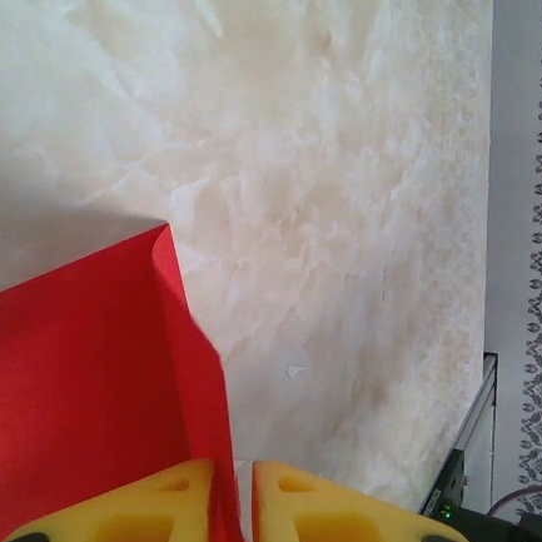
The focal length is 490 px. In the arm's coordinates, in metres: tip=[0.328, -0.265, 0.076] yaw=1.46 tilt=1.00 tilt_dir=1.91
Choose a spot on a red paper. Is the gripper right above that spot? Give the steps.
Red paper: pixel (50, 402)
Spot straight below the gripper: (60, 427)
Gap right in the image ≈ -0.002 m
Gap up in the image ≈ 0.007 m
Image right, in the arm's axes = (cos(yaw), sin(yaw)) = (cos(1.46), sin(1.46)) = (0.111, 0.994)
Image up, in the arm's axes = (-sin(yaw), cos(yaw)) = (-0.994, 0.111)
Move = gap right × image right + gap up × image up = -0.002 × (0.111, 0.994) + 0.007 × (-0.994, 0.111) = (-0.007, -0.001) m
Target = tip + move = (0.328, -0.265) + (-0.007, -0.001) = (0.321, -0.266) m
Length of the move = √((-0.007)² + (-0.001)²) = 0.007 m
Lined up (within 0.02 m)? 0.007 < 0.02, so yes
